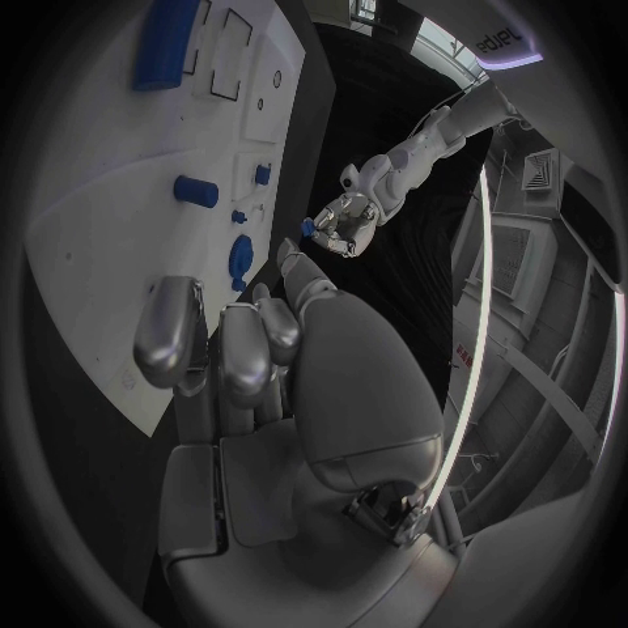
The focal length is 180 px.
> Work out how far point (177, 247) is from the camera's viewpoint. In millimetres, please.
128 millimetres
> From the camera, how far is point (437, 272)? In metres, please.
1.149 metres
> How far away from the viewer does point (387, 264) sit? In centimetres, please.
100.8 centimetres
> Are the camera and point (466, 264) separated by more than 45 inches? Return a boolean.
true
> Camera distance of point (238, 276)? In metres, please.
0.274 metres
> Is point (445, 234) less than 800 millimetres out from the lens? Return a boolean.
false
